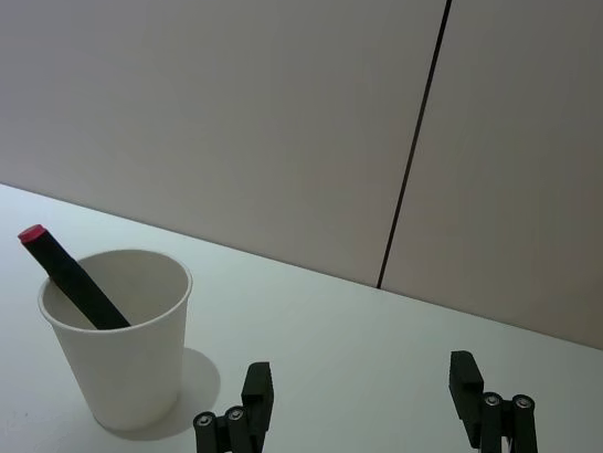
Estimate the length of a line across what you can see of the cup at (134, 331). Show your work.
Actual size ≈ 12.8 cm
Edge pixels: (96, 255), (172, 405)
Size in the image = √((172 − 96)² + (405 − 255)²) = 168 px
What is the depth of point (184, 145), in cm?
47.7
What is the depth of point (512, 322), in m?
0.49
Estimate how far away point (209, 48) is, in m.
0.42
